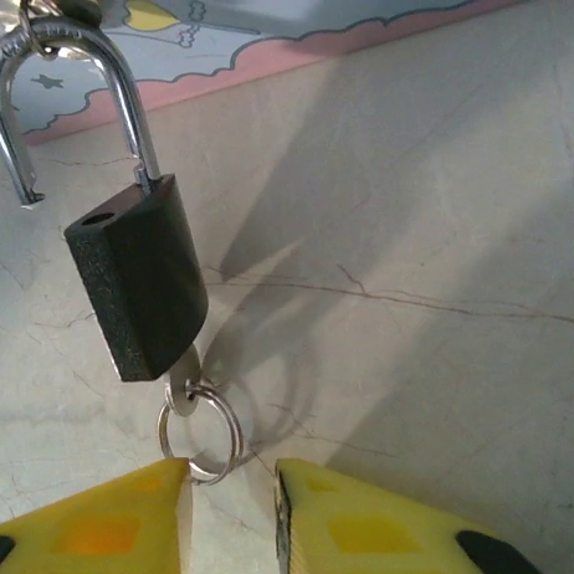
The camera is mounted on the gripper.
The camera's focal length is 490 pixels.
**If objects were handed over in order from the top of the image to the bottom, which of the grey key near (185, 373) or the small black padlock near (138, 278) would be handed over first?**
the small black padlock

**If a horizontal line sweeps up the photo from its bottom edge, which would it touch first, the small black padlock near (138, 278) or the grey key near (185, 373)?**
the grey key

